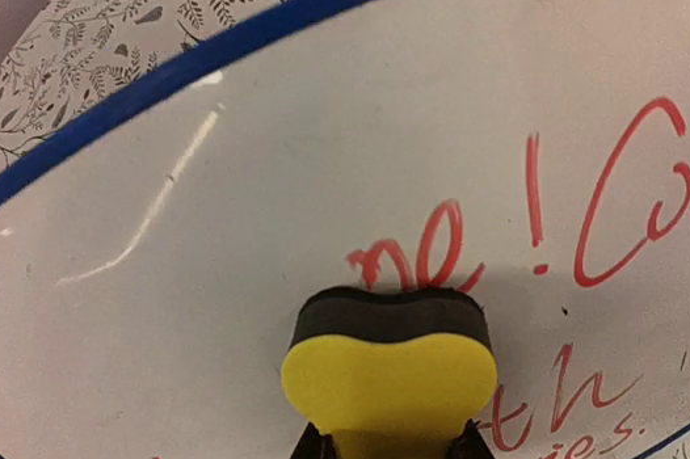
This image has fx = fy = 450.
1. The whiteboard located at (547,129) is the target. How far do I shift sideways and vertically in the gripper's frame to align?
Right: 2.8 centimeters / up: 6.6 centimeters.
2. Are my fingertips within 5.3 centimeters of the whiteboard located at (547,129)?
No.
